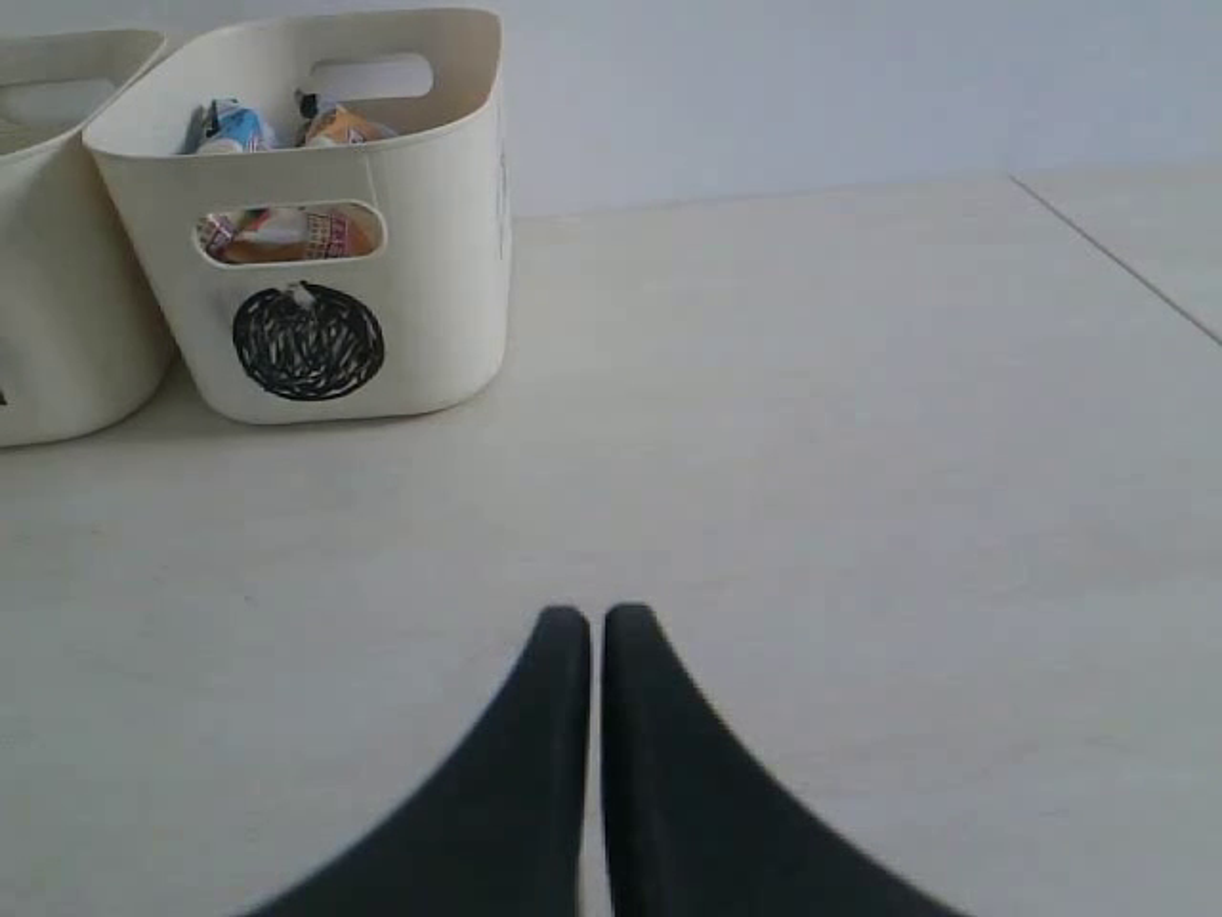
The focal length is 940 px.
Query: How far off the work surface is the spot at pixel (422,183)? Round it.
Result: It's 12cm up.
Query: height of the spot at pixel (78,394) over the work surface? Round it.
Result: Its height is 3cm.
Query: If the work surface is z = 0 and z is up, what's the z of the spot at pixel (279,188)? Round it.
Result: It's 13cm up.
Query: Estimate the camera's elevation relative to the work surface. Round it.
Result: The camera is at 27cm.
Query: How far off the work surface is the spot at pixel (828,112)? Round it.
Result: Its height is 6cm.
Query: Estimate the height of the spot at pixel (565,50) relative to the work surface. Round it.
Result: Its height is 11cm.
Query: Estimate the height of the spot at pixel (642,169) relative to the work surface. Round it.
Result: It's 3cm up.
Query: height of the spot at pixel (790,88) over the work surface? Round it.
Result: It's 8cm up.
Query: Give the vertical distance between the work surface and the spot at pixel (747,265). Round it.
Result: It's 0cm up.
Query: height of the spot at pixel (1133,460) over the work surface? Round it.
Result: It's 0cm up.
